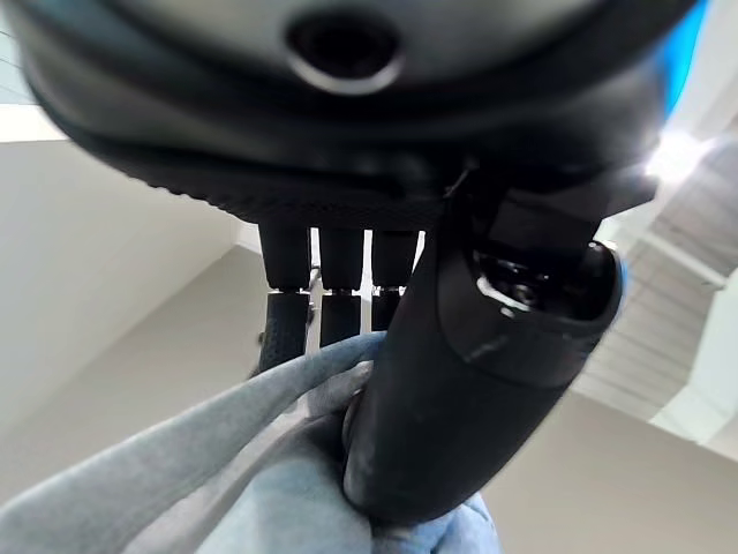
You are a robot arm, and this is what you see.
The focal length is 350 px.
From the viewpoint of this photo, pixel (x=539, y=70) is 2 inches away.
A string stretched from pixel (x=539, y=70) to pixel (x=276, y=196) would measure 2 inches.
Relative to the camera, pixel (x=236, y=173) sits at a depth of 3 inches.
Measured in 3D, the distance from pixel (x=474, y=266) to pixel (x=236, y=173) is 2 inches.
